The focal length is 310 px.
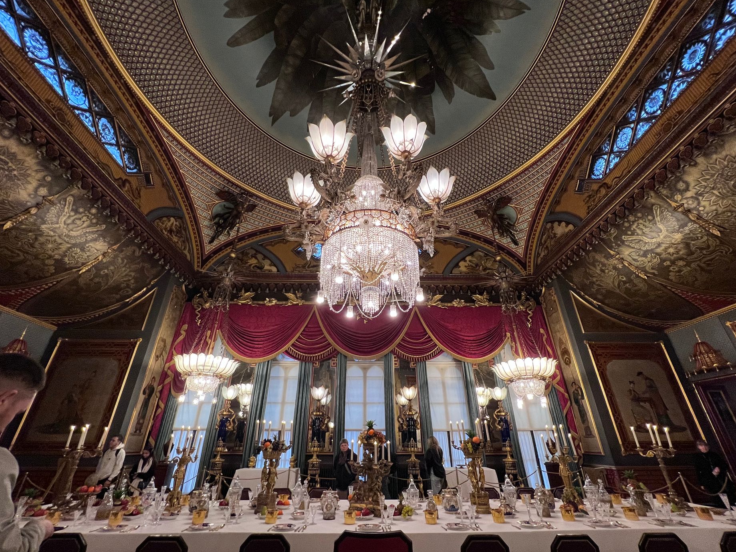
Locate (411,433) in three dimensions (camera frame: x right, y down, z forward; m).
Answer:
(1.16, 4.19, 8.34)

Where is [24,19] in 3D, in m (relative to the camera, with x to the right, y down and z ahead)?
(-3.97, -2.96, 3.63)

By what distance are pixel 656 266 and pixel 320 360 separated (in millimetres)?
6670

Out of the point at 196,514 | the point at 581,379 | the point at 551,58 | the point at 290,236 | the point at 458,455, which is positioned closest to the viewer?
the point at 196,514

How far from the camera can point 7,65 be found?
3393 millimetres

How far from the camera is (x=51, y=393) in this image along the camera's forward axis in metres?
5.97

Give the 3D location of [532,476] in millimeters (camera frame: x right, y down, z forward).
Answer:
(4594, 5583, 8722)

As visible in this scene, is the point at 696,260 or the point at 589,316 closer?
the point at 696,260

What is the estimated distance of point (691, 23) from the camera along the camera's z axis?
394 centimetres

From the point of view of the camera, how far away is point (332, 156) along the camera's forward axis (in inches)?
148

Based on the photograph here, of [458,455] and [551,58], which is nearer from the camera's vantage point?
[551,58]

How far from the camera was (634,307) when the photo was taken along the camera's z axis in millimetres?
6265

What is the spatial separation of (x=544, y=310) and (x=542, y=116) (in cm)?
424

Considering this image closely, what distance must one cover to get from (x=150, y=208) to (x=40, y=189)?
1.84m

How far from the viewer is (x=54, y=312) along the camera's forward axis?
5960mm

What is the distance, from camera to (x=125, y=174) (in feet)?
17.6

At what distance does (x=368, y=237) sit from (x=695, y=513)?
15.2ft

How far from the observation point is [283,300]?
25.6 ft

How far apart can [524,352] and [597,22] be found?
230 inches

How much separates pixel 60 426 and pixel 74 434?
45 cm

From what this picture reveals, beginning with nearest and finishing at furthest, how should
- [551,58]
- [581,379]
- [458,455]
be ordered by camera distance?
[551,58] → [581,379] → [458,455]

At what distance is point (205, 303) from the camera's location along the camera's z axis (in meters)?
7.20
